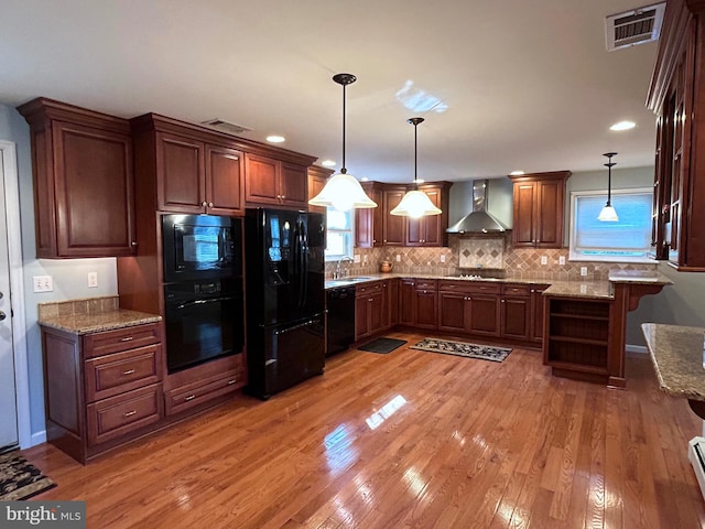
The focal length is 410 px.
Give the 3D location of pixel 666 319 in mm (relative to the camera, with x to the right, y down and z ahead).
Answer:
(3786, 656, 4980)

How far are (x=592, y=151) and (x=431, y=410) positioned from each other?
3.10 metres

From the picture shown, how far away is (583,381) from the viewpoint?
13.8ft

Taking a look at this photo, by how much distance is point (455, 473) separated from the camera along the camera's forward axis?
2.55 metres

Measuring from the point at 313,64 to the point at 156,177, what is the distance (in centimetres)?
157

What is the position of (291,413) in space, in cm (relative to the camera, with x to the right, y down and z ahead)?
(-51, 123, 342)

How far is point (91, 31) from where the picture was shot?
182 centimetres

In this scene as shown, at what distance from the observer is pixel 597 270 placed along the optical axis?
5.48 metres

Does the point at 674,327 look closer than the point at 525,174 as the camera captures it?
Yes

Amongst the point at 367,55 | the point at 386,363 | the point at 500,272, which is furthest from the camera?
the point at 500,272

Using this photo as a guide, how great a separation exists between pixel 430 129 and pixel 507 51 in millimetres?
1395

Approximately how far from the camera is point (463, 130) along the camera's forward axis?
136 inches

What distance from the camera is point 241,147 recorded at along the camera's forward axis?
12.0 ft

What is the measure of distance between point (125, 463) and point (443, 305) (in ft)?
14.5

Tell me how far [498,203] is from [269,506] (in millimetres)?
5132

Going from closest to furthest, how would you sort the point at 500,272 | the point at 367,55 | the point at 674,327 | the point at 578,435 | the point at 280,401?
the point at 367,55 < the point at 674,327 < the point at 578,435 < the point at 280,401 < the point at 500,272

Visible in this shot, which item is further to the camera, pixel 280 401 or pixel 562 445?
pixel 280 401

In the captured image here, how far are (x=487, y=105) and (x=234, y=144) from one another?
2104 mm

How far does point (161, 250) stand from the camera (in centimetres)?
307

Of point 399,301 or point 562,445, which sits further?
point 399,301

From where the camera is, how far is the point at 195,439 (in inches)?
118

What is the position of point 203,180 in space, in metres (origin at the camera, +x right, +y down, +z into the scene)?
(-1.21, -0.68, 3.36)

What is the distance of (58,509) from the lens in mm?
2248
